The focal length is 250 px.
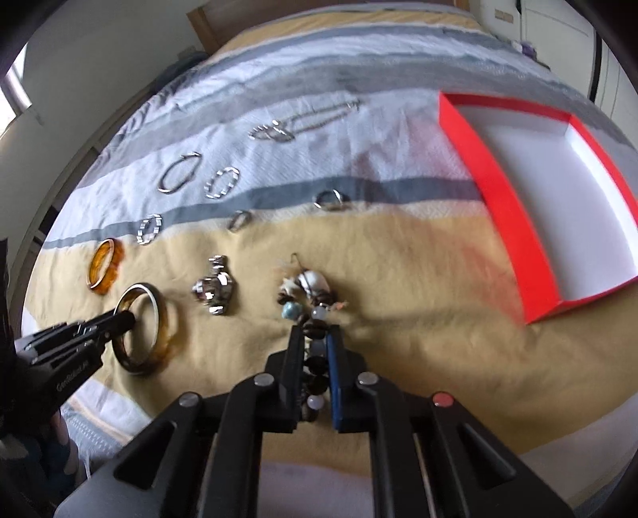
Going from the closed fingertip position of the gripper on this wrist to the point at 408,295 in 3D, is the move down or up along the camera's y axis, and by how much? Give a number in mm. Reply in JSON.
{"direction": "up", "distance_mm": 22}

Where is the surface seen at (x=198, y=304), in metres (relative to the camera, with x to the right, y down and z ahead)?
(-0.081, 0.025, 0.156)

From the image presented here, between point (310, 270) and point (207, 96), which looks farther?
point (207, 96)

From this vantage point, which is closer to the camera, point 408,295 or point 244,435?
point 244,435

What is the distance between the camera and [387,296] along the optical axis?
0.13 meters

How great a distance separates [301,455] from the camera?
10.1cm

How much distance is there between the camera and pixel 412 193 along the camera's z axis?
16.0 centimetres

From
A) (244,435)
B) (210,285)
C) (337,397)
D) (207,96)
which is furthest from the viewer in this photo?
(207,96)

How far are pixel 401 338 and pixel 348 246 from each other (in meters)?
0.06

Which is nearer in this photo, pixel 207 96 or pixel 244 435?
pixel 244 435

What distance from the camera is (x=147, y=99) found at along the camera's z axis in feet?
3.77

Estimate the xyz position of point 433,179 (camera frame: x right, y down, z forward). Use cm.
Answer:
(8.9, -6.7, 16.2)

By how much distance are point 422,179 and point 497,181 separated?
0.06m

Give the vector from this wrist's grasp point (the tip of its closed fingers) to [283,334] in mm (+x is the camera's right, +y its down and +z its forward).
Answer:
(-19, 0, 3)

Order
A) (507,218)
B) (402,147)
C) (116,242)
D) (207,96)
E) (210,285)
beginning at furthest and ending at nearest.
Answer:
(207,96)
(116,242)
(402,147)
(210,285)
(507,218)

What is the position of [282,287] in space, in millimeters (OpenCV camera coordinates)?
(-19, 11, 139)

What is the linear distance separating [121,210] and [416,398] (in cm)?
40.7

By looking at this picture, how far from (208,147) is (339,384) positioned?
31.5 centimetres

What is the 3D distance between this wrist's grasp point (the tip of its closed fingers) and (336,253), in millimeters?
50

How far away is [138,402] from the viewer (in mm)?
130

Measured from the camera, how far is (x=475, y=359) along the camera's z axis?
0.10 meters

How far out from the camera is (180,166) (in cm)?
27.1

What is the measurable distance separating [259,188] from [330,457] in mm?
199

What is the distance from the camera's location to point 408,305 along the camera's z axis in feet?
0.40

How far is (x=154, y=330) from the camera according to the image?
154 mm

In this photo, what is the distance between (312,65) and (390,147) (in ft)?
1.14

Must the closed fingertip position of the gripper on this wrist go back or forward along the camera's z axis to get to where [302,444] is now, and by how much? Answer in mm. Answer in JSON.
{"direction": "back", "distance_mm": 25}
